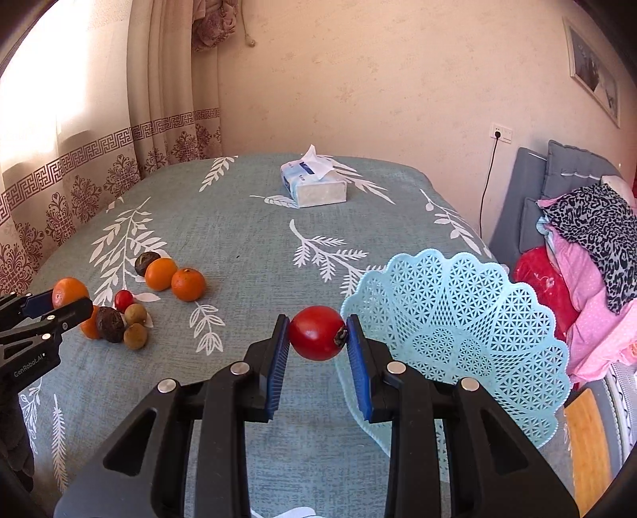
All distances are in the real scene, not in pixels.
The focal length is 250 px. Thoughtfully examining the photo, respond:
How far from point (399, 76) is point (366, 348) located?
1273 mm

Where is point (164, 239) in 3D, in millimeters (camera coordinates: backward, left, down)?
(-339, 243, -35)

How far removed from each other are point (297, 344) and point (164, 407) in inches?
2.79

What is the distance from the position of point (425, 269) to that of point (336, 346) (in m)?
0.163

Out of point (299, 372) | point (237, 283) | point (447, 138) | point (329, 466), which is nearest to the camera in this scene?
point (329, 466)

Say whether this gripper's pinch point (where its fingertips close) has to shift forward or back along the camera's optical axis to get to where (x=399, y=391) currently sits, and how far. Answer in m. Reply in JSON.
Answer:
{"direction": "back", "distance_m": 0.064}

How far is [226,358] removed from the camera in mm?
200

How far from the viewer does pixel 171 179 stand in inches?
20.60

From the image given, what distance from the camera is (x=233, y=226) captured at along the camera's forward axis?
36.3cm

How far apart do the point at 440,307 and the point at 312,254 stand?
16.9cm

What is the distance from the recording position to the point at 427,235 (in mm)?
350

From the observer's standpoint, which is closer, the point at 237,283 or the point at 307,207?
the point at 237,283

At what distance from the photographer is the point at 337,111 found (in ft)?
3.331

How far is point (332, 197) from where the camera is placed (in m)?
0.419

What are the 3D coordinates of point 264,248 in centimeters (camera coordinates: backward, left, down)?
(-32.8, 6.9, -1.8)

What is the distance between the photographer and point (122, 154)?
479 mm

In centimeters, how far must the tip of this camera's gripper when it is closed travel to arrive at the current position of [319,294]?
13.5

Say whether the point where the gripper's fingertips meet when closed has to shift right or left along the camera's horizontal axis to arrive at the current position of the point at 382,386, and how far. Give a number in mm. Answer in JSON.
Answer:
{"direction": "right", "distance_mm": 21}

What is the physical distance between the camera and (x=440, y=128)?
3.315 ft

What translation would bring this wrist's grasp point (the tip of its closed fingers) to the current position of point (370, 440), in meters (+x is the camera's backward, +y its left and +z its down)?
(-0.011, -0.039, 0.094)

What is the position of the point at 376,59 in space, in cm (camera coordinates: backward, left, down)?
(-83.8, -28.5, -94.9)

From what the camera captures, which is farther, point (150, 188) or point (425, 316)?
point (150, 188)

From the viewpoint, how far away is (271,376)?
0.074 m

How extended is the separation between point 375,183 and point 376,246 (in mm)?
235

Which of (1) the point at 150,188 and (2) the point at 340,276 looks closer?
(2) the point at 340,276

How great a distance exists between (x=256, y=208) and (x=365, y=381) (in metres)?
0.375

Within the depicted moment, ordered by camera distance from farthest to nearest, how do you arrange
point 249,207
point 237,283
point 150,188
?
1. point 150,188
2. point 249,207
3. point 237,283
